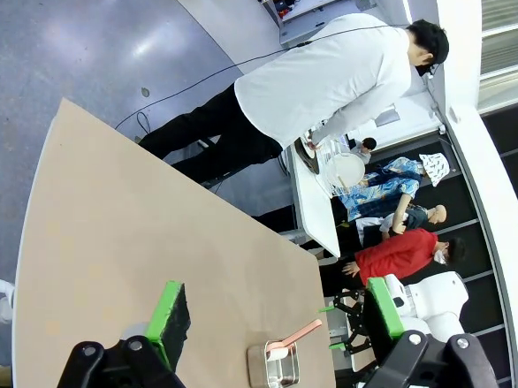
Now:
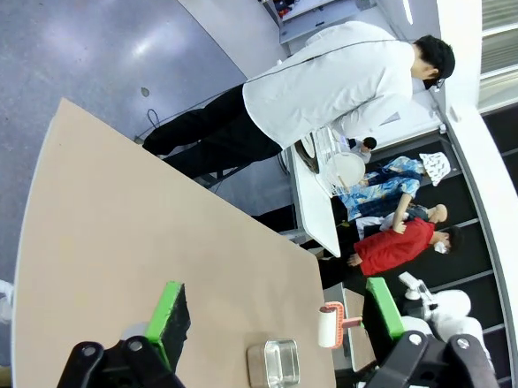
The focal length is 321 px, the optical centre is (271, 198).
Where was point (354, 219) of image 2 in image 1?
[353, 220]
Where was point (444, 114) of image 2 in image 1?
[443, 115]
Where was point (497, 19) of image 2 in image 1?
[497, 20]
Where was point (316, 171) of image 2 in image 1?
[316, 172]
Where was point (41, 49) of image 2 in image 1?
[41, 50]
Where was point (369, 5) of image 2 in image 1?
[370, 6]
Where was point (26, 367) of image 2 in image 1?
[27, 366]
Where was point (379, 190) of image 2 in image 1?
[379, 191]
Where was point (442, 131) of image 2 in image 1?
[442, 131]
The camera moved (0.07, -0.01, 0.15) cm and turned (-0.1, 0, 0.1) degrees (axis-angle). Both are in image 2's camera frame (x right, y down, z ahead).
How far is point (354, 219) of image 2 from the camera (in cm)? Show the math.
Match in image 1: (353, 220)
Lens distortion: small
With the camera's turn undone = (353, 220) rotated by (0.1, 0, -0.1) degrees = (353, 219)
Shift in x = 353 - 354 = -1 px, too small to triangulate
Estimated depth ≈ 223.2 cm
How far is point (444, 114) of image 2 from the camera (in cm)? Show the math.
Match in image 1: (443, 115)
Lens distortion: too large to triangulate
Estimated depth ≈ 419.0 cm
